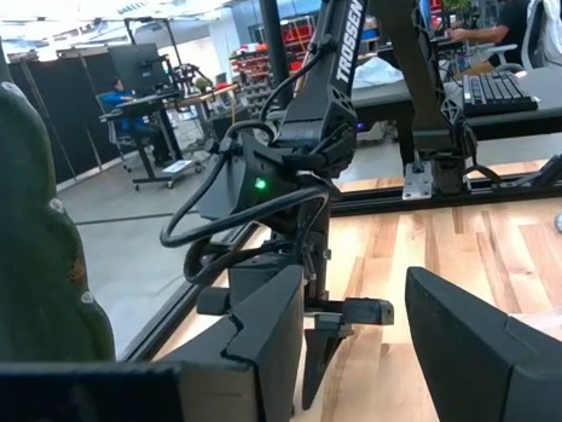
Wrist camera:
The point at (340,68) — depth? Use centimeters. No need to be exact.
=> About 38 centimeters
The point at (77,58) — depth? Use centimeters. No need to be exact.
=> About 513 centimeters
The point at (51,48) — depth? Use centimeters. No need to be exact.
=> About 508 centimeters
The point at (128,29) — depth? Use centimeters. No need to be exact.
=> About 523 centimeters
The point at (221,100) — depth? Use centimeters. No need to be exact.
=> About 556 centimeters
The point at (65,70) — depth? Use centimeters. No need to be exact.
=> About 511 centimeters
